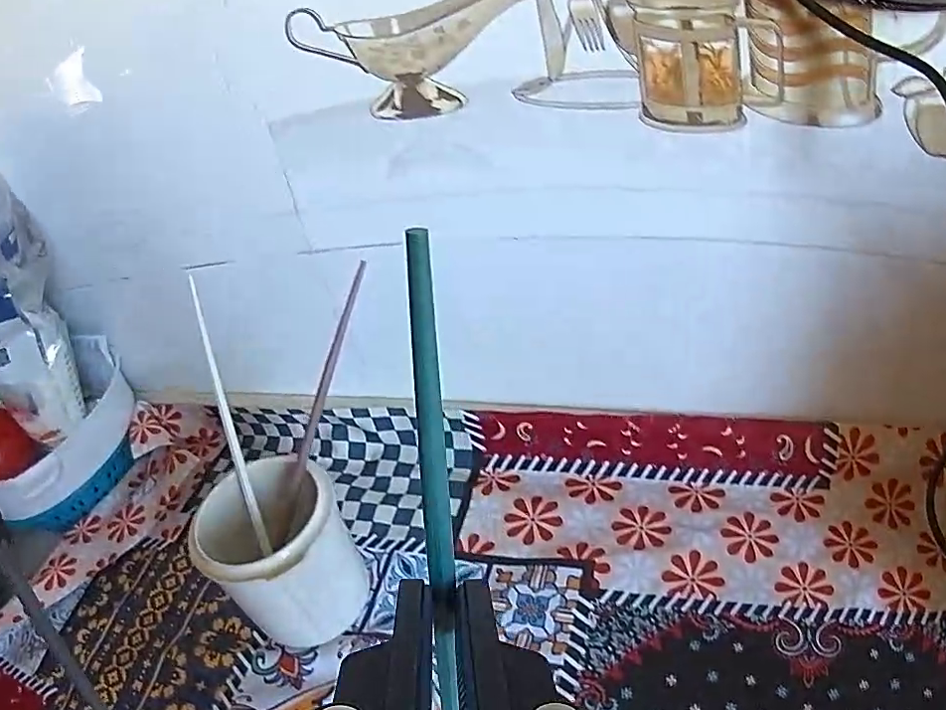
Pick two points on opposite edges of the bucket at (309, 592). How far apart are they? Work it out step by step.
Actual span ≈ 8.0 cm
Edge pixels: (216, 582), (346, 528)
Span in the image = √((346 − 216)² + (582 − 528)²) = 141 px
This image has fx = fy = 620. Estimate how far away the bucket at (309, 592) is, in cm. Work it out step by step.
Depth = focal length × actual span ÷ span in the image = 620 × 8.0 ÷ 141 = 35.2 cm
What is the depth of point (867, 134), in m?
0.219
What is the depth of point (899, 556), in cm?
31.0
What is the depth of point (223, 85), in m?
0.315
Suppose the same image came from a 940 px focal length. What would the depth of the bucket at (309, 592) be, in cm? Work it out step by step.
Depth = focal length × actual span ÷ span in the image = 940 × 8.0 ÷ 141 = 53.3 cm
